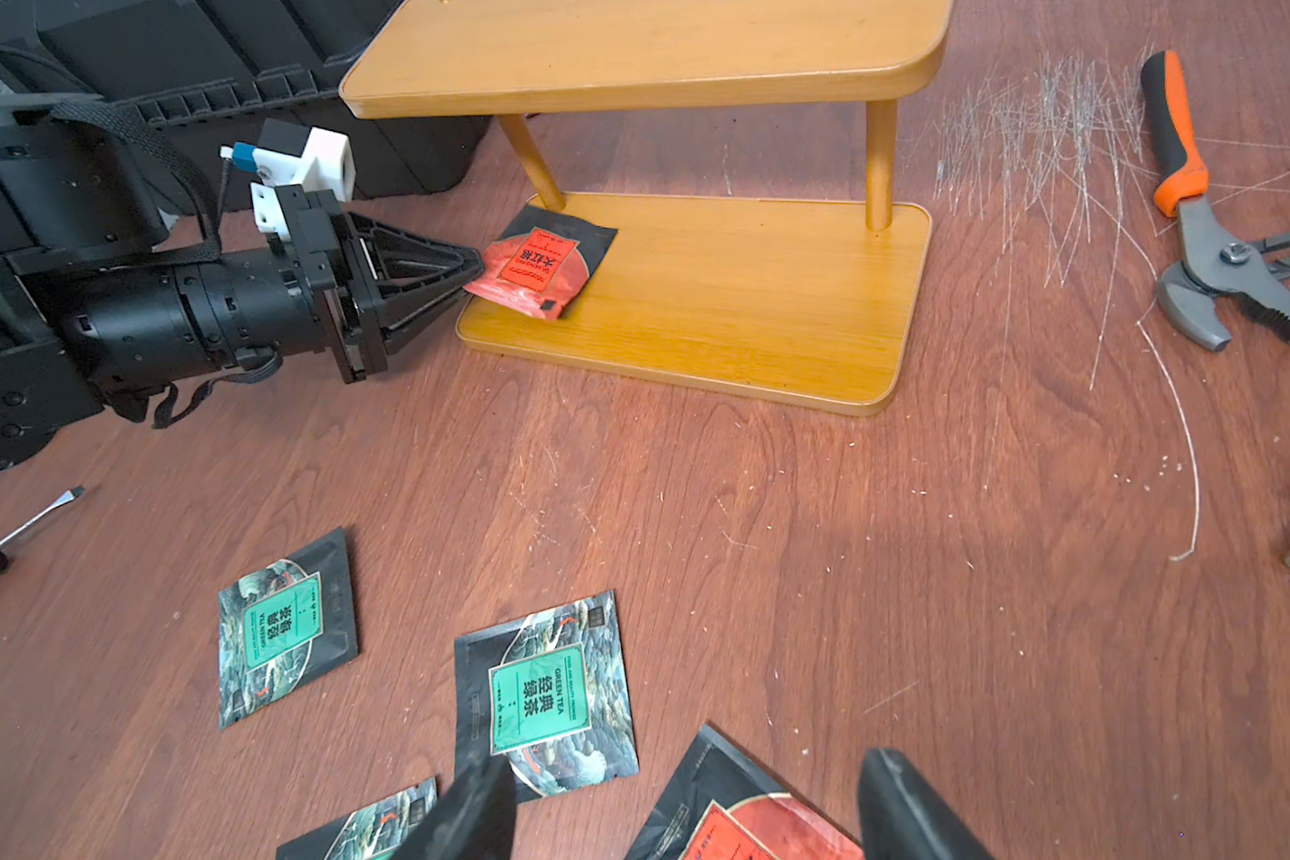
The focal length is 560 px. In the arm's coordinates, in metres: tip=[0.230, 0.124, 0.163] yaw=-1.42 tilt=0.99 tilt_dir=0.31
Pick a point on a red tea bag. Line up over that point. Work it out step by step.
Red tea bag: at (534, 265)
Spot straight below the gripper: (783, 797)
Gap right in the image ≈ -0.143 m
Gap up in the image ≈ 0.295 m
Image right, in the arm's axes = (cos(yaw), sin(yaw)) = (cos(-1.42), sin(-1.42)) = (0.150, -0.989)
Image up, in the arm's axes = (-sin(yaw), cos(yaw)) = (0.989, 0.150)
Move = gap right × image right + gap up × image up = -0.143 × (0.150, -0.989) + 0.295 × (0.989, 0.150) = (0.270, 0.186) m
Target = tip + move = (0.230, 0.124) + (0.270, 0.186) = (0.500, 0.310) m
Length of the move = √(0.270² + 0.186²) = 0.328 m
Lined up before the move (within 0.02 m)? 0.328 ≥ 0.02, so no
